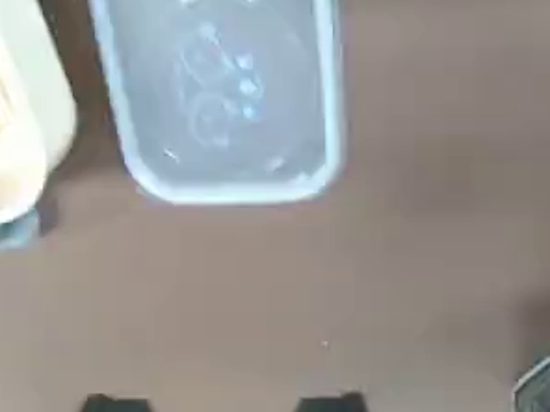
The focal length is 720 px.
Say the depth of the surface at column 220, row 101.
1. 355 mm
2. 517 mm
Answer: 1
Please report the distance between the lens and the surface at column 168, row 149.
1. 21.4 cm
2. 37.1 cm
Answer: 2
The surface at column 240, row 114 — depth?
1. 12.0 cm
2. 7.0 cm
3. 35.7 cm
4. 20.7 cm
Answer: 3
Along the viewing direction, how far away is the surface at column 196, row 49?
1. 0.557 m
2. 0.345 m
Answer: 2
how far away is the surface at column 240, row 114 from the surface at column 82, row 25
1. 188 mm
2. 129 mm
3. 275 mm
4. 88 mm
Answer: 4
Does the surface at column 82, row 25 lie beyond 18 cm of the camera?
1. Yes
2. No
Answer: 1
